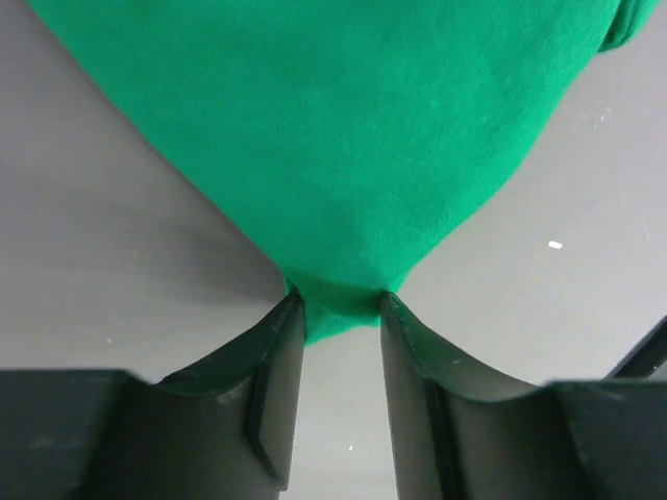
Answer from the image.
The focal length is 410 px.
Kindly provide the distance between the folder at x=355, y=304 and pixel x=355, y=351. I can't tell, because I don't see any folder.
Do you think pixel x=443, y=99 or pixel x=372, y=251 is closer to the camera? Pixel x=443, y=99.
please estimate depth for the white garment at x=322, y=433 I can't find the white garment in this picture.
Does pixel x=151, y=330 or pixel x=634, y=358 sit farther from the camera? Pixel x=634, y=358.
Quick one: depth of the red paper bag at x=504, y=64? I can't see the red paper bag here.
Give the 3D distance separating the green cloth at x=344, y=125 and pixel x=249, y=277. 62 millimeters.
